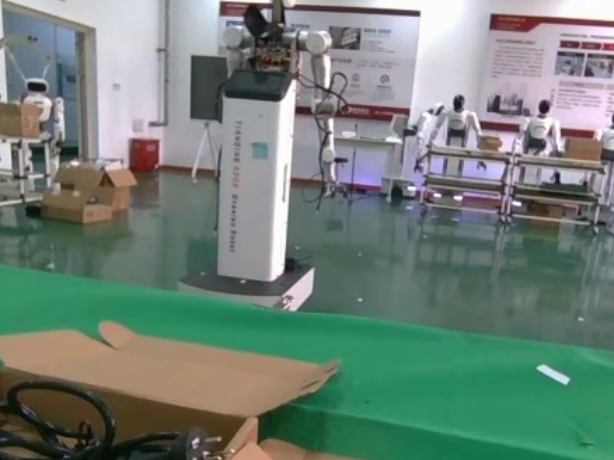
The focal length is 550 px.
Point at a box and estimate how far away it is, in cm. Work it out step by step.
Location: (581, 149)
Edges: (565, 147), (601, 151)
Size in pixels = √((601 − 565)² + (151 − 147)²) = 36 px
True size ≈ 36.4 cm
Distance = focal length × true size / size in pixels = 550 × 36.4 / 36 = 556.1 cm
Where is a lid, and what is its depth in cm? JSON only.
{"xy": [196, 376], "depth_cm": 57.6}
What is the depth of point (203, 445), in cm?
39.0
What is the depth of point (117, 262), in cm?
372.2
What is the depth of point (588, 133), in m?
6.126
